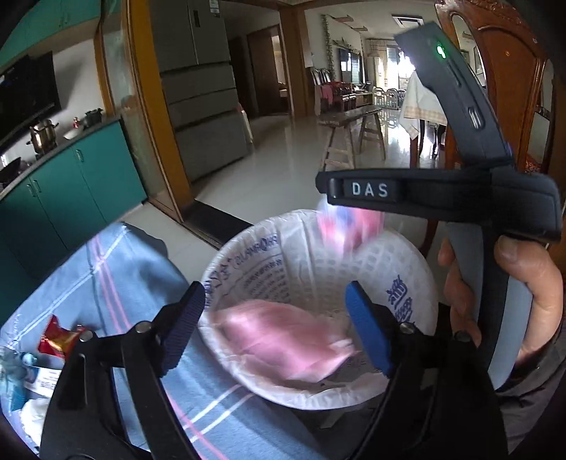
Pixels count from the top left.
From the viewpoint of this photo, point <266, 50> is 3575 millimeters away.
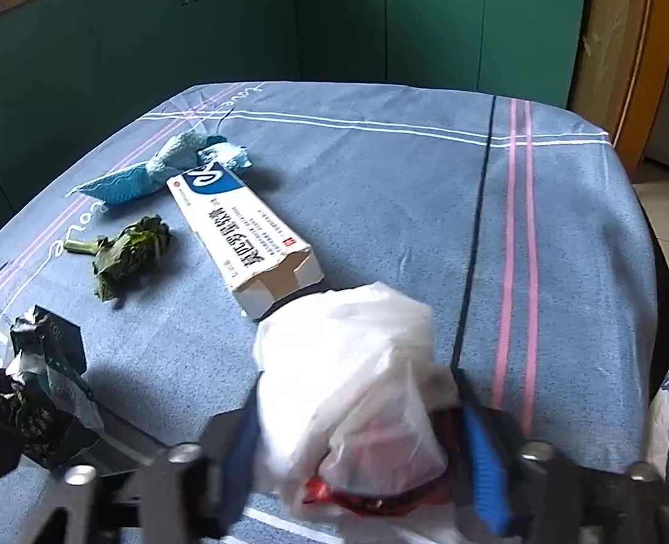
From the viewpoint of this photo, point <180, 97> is 453 millimeters away.
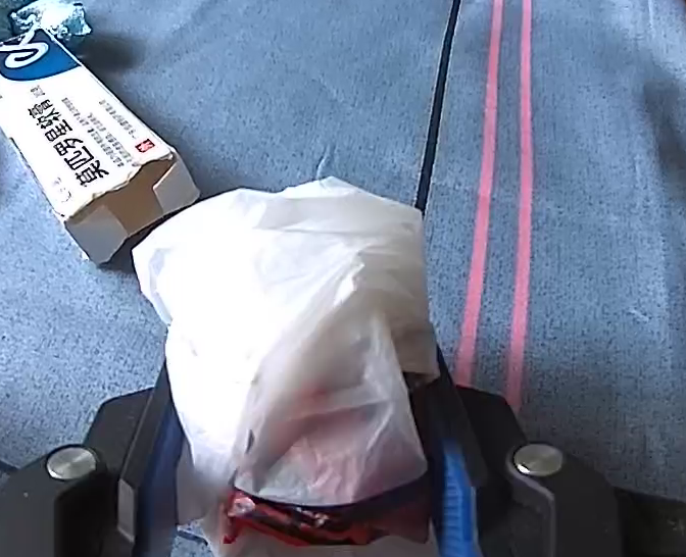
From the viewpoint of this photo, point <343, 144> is 221 millimeters away.
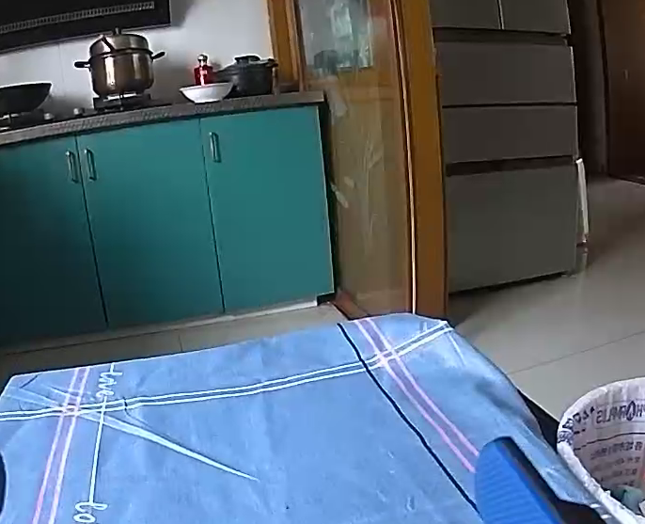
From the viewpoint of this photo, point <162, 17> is 2161 millimeters away.
